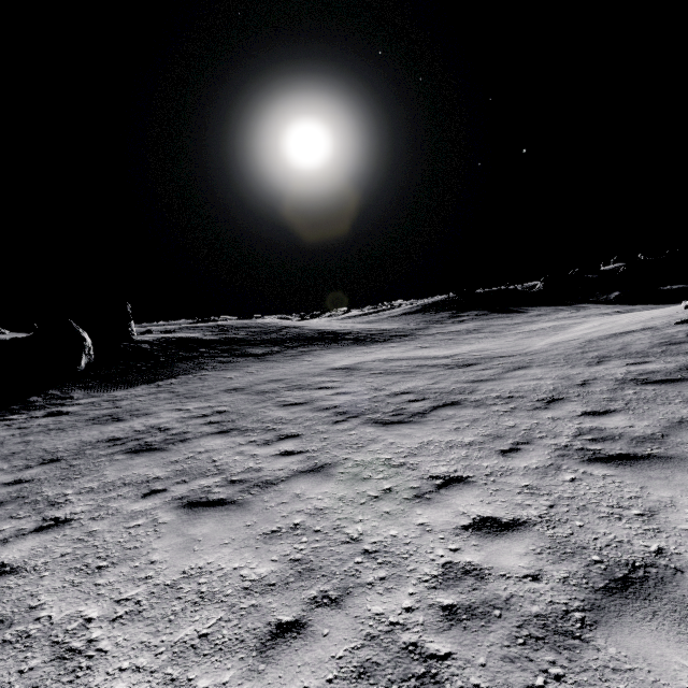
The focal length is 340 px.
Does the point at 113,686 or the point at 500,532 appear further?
the point at 500,532

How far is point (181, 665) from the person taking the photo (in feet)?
8.32

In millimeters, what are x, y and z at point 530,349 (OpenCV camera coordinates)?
(7726, 245, 14250)

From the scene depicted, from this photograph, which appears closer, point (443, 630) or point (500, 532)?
point (443, 630)

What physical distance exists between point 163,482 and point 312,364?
11490 mm

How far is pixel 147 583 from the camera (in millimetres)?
3508

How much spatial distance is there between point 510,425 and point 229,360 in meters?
17.4

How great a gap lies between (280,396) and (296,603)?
9325 mm

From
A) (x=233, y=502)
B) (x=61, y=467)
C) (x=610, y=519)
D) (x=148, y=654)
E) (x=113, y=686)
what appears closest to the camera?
(x=113, y=686)

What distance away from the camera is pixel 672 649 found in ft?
7.15

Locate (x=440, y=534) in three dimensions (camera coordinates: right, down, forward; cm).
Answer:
(102, 201, 363)

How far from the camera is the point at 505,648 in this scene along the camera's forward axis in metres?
2.33

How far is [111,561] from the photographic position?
156 inches

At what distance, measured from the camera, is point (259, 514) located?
4.58 meters

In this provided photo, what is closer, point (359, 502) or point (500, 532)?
point (500, 532)

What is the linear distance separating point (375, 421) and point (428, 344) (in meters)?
12.7

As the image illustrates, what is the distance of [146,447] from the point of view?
838 cm

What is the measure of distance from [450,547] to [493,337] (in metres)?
18.2

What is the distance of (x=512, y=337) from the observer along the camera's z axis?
60.9 feet

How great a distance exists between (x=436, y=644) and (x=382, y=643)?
389 mm

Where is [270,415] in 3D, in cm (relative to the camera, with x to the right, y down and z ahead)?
(-212, 206, 989)

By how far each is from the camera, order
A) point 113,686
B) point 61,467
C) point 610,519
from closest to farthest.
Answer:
point 113,686 → point 610,519 → point 61,467

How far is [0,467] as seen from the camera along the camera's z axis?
8297 millimetres
